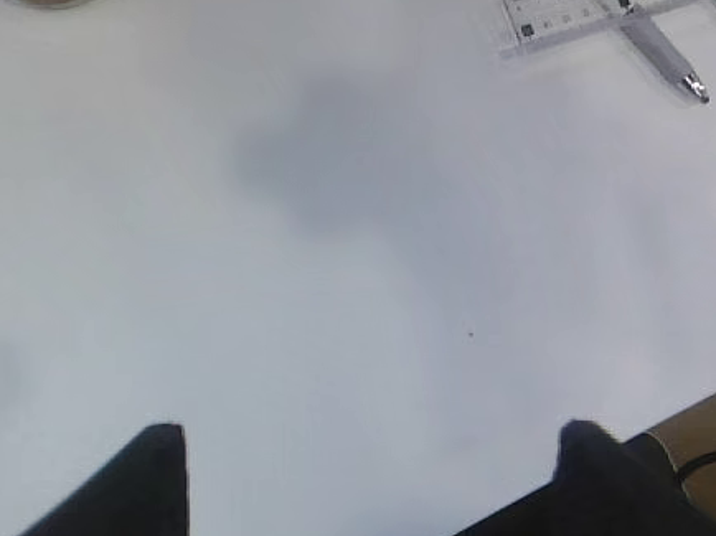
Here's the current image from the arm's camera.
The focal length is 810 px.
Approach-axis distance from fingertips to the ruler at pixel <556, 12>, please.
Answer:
Something like 0.286 meters.
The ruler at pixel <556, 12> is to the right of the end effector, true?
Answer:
yes
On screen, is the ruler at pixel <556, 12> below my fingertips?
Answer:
No.
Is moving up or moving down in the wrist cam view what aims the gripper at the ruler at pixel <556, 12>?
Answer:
Up, in the image.
